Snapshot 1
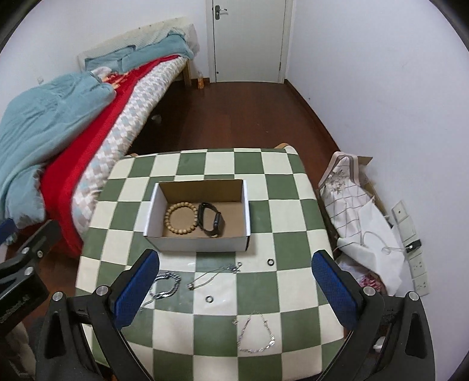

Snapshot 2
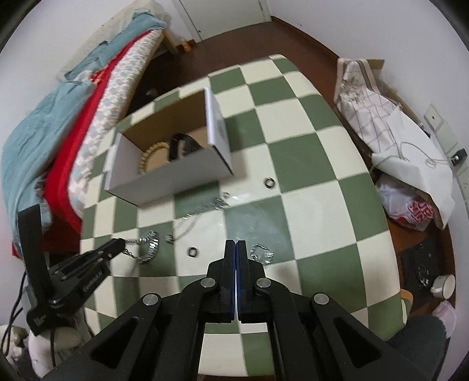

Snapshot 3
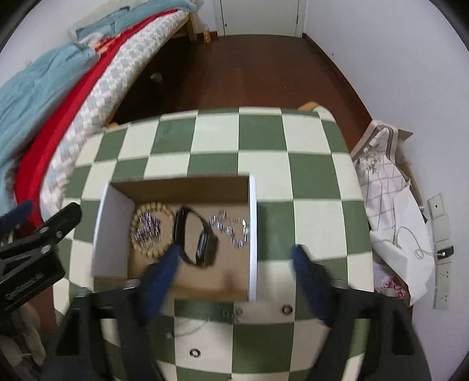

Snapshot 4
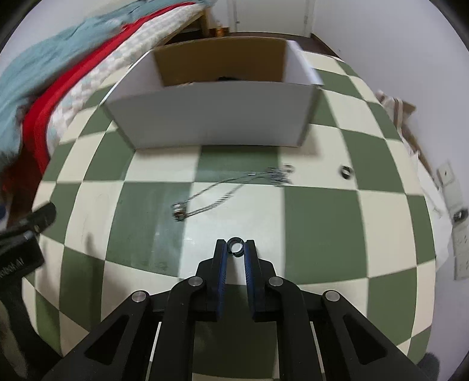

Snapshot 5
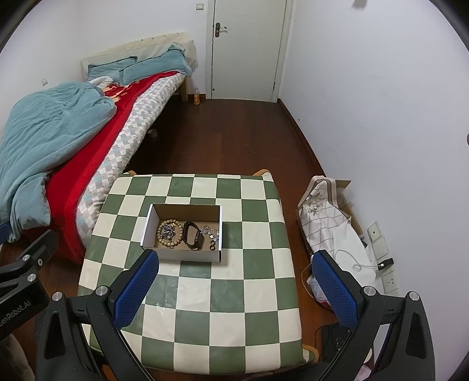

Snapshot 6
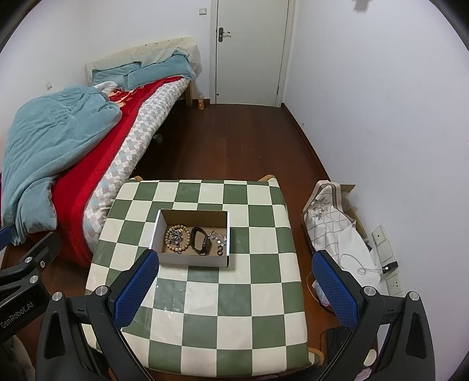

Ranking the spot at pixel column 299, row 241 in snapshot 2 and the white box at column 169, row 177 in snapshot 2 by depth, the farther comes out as the white box at column 169, row 177 in snapshot 2.
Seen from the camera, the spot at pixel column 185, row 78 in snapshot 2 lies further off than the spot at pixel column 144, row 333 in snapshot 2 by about 1.233 m.
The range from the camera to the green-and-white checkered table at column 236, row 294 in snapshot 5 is 0.368 m.
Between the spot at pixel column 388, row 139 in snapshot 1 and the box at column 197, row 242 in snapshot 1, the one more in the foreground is the box at column 197, row 242 in snapshot 1.
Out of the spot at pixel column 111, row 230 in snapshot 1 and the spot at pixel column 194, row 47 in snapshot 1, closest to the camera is the spot at pixel column 111, row 230 in snapshot 1.
